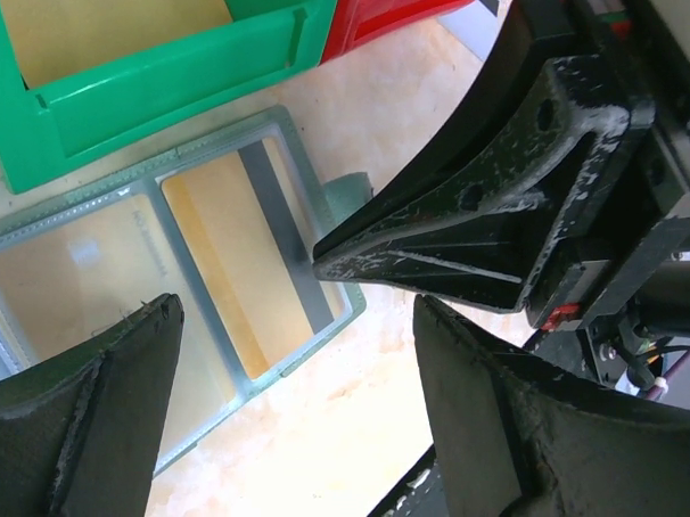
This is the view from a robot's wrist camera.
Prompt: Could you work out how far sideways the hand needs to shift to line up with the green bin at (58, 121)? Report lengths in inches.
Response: Left by 2.4 in

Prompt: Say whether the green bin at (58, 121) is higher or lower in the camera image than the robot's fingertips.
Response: Higher

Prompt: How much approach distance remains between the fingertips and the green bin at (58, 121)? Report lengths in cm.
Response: 2.5 cm

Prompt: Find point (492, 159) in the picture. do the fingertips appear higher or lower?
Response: Lower

